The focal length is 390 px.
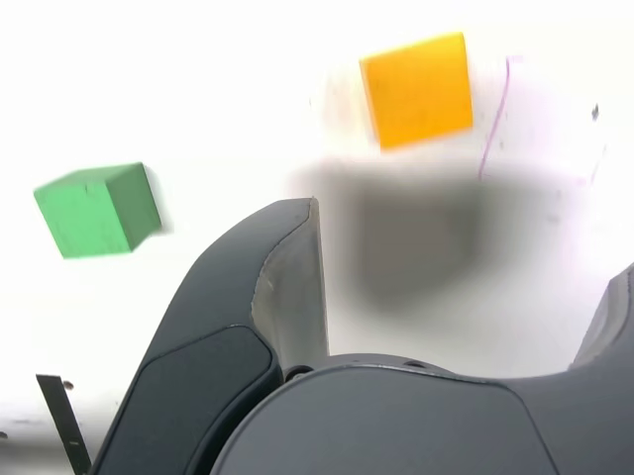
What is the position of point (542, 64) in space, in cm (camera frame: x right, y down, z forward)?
(11.3, -8.6, 18.9)

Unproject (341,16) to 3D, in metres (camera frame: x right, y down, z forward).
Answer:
(0.013, -0.107, 0.184)

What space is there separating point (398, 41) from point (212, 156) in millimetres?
115

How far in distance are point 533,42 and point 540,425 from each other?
195 millimetres

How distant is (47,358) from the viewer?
0.29m

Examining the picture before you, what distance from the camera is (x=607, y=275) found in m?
0.24

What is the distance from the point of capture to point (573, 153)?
208 millimetres

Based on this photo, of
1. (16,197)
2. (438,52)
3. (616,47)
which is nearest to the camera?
(438,52)

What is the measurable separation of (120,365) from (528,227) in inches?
11.88

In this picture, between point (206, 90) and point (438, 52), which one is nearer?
point (438, 52)

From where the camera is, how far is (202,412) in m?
0.06

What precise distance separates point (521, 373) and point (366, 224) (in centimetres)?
16.8

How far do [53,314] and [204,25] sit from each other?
0.22 metres

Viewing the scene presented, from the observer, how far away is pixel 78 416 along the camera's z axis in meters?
0.32

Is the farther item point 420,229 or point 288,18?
point 420,229

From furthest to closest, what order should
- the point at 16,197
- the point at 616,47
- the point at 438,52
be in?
the point at 16,197
the point at 616,47
the point at 438,52

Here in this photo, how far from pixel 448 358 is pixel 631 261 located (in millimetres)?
129

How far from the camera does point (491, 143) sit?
0.21 meters

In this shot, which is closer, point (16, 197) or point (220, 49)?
point (220, 49)

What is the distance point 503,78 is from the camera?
0.19 meters

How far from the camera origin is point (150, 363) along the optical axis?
70 millimetres

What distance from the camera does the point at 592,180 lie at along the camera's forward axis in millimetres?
214

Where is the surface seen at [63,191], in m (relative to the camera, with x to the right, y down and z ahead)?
(-0.123, -0.023, 0.188)
